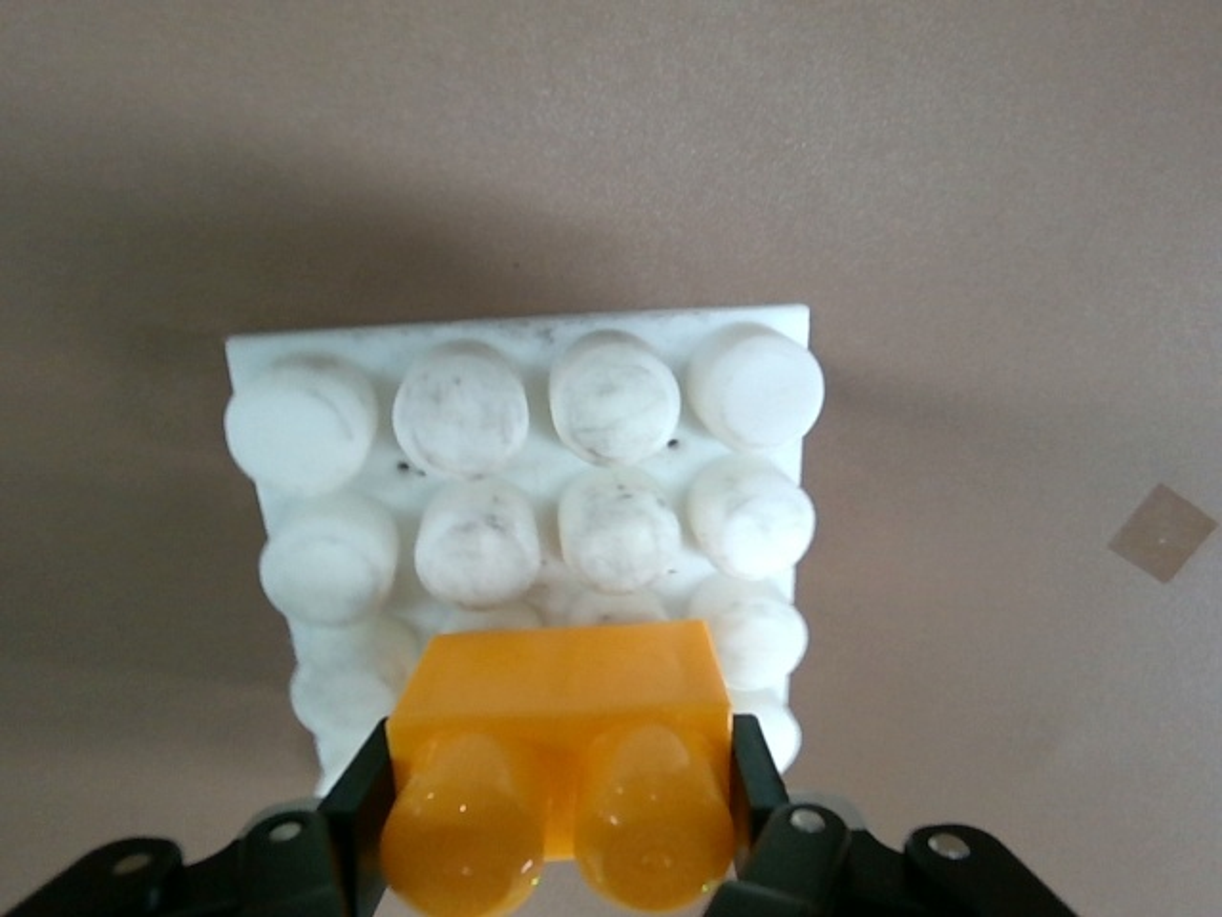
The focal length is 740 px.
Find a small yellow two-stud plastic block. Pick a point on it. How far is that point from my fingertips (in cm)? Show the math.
Where the fingertips would meet: at (570, 746), depth ≈ 16.4 cm
Small yellow two-stud plastic block: at (566, 744), depth ≈ 12.9 cm
Ahead = object depth − fingertip depth = 12.9 − 16.4 = -3.5 cm
Right of the fingertips ≈ 0.1 cm
Down from the fingertips ≈ -1.4 cm
Distance = √(ahead² + right² + down²) = √((-3.5)² + 0.1² + (-1.4)²) = 3.8 cm
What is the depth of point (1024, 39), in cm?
16.4
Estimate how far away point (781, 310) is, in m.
0.17
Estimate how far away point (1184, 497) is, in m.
0.22
